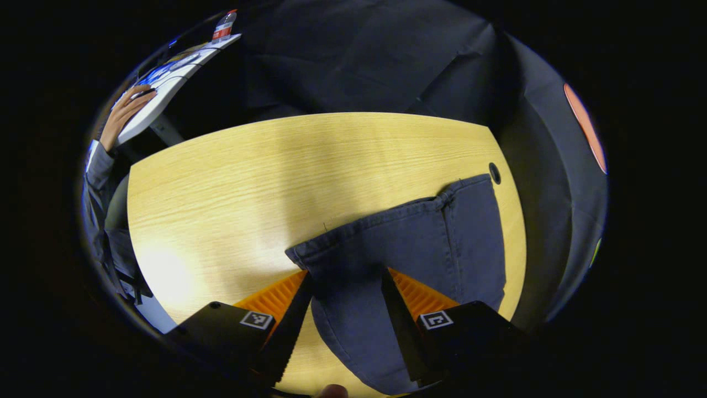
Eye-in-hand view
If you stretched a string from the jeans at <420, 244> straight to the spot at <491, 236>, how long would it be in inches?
7.0
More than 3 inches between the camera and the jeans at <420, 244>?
yes
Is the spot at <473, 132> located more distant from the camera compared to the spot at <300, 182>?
yes
